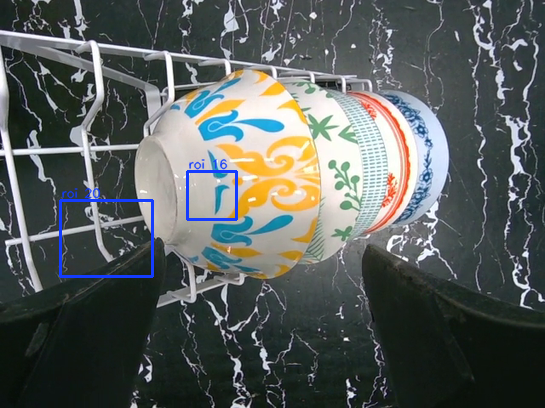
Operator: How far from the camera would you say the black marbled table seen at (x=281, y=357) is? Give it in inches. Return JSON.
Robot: {"estimate_in": 15.2}
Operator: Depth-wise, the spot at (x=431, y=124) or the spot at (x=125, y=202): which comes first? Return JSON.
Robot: {"estimate": "spot at (x=431, y=124)"}
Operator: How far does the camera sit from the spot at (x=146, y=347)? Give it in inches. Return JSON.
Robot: {"estimate_in": 15.0}
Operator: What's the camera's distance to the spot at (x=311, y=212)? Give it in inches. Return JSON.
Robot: {"estimate_in": 6.1}
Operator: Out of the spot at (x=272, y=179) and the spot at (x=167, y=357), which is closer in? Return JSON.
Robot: {"estimate": "spot at (x=272, y=179)"}
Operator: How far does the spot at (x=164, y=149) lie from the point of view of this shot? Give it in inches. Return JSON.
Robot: {"estimate_in": 5.8}
